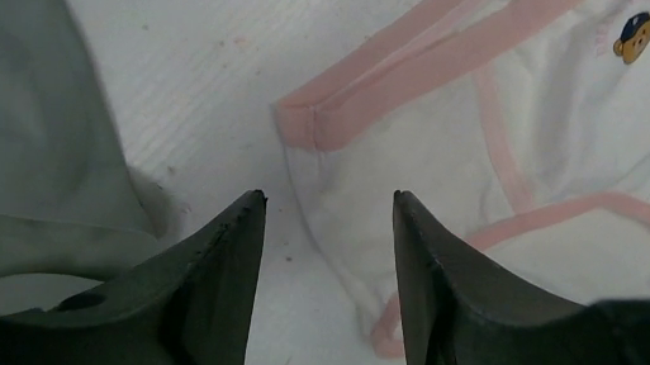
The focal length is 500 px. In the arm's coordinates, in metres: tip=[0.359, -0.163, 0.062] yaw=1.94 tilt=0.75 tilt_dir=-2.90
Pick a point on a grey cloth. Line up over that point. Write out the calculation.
Grey cloth: pixel (41, 200)
Where the gripper would land: (320, 163)
Offset right in the image ≈ -0.093 m
Offset up in the image ≈ -0.006 m
Image right, in the arm's axes = (cos(yaw), sin(yaw)) = (cos(1.94), sin(1.94)) = (-0.361, 0.933)
Image up, in the arm's axes = (-sin(yaw), cos(yaw)) = (-0.933, -0.361)
Move = offset right * image right + offset up * image up = -0.093 * (-0.361, 0.933) + (-0.006) * (-0.933, -0.361) = (0.039, -0.085) m
New position = tip + move = (0.359, -0.163) + (0.039, -0.085) = (0.398, -0.248) m
Length of the move = sqrt(0.039^2 + (-0.085)^2) = 0.094 m
Lined up before the move (within 0.02 m)? 0.094 >= 0.02, so no
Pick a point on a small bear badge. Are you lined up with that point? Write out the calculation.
Small bear badge: pixel (637, 29)
Where the gripper would land: (320, 163)
Offset right in the image ≈ 0.137 m
Offset up in the image ≈ 0.057 m
Image right, in the arm's axes = (cos(yaw), sin(yaw)) = (cos(1.94), sin(1.94)) = (-0.361, 0.933)
Image up, in the arm's axes = (-sin(yaw), cos(yaw)) = (-0.933, -0.361)
Move = offset right * image right + offset up * image up = 0.137 * (-0.361, 0.933) + 0.057 * (-0.933, -0.361) = (-0.103, 0.107) m
New position = tip + move = (0.359, -0.163) + (-0.103, 0.107) = (0.256, -0.056) m
Length of the move = sqrt((-0.103)^2 + 0.107^2) = 0.149 m
Lined up (within 0.02 m)? 0.149 >= 0.02, so no
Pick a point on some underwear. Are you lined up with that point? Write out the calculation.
Underwear: pixel (561, 99)
Where the gripper would land: (320, 163)
Offset right in the image ≈ 0.102 m
Offset up in the image ≈ 0.026 m
Image right, in the arm's axes = (cos(yaw), sin(yaw)) = (cos(1.94), sin(1.94)) = (-0.361, 0.933)
Image up, in the arm's axes = (-sin(yaw), cos(yaw)) = (-0.933, -0.361)
Move = offset right * image right + offset up * image up = 0.102 * (-0.361, 0.933) + 0.026 * (-0.933, -0.361) = (-0.061, 0.086) m
New position = tip + move = (0.359, -0.163) + (-0.061, 0.086) = (0.298, -0.077) m
Length of the move = sqrt((-0.061)^2 + 0.086^2) = 0.105 m
Lined up (within 0.02 m)? 0.105 >= 0.02, so no
